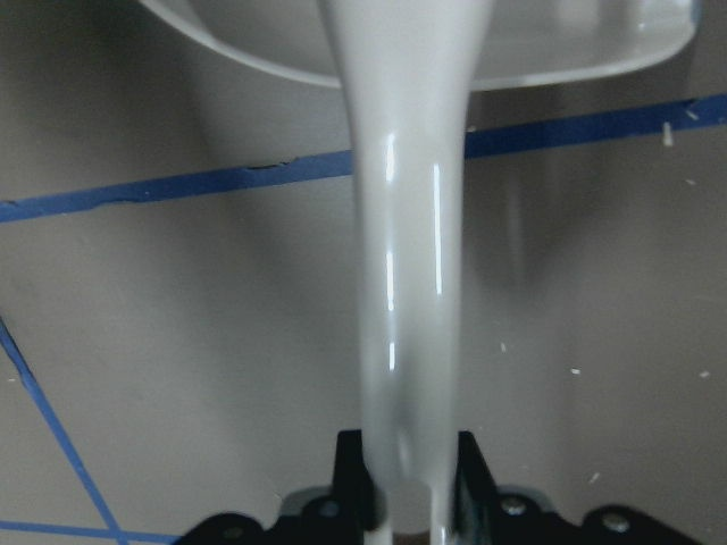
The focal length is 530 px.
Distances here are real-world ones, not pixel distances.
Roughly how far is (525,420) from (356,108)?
0.186 metres

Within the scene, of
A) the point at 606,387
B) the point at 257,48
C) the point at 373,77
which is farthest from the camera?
the point at 606,387

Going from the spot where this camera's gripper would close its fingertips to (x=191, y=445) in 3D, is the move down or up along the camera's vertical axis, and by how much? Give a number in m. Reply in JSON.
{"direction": "down", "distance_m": 0.042}

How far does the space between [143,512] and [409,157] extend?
13.29 inches

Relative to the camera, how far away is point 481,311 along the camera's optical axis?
0.226m

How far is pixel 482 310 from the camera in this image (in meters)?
0.226

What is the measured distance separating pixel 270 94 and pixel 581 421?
0.196 metres

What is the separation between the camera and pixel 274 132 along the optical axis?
0.686 ft

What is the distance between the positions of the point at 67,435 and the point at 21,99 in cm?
20.7

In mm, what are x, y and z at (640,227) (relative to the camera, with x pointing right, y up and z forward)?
(102, 17, 196)

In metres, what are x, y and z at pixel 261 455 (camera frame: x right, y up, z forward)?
(-0.058, -0.103, 0.299)

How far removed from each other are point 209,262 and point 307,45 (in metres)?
0.109

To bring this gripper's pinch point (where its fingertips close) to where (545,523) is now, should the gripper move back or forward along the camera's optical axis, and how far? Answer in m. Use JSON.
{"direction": "back", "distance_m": 0.053}

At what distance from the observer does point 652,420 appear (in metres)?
0.234

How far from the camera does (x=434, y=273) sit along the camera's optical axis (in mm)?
121

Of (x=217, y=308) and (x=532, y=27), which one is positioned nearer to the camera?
(x=532, y=27)

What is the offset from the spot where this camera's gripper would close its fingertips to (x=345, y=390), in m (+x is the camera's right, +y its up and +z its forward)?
(-0.022, 0.000, 0.103)

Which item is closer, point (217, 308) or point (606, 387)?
point (606, 387)

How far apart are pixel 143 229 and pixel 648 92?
212 millimetres

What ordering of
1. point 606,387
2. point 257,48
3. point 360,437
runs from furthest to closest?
point 606,387
point 257,48
point 360,437

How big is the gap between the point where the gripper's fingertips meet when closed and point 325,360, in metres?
0.103

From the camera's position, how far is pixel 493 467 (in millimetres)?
266

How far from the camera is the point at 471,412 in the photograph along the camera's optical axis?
253 millimetres

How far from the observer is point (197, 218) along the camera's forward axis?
23.5 centimetres

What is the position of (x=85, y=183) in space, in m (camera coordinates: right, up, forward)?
(-0.127, 0.041, 0.239)

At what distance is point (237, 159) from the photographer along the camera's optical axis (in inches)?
8.56

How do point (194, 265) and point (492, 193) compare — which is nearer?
point (492, 193)
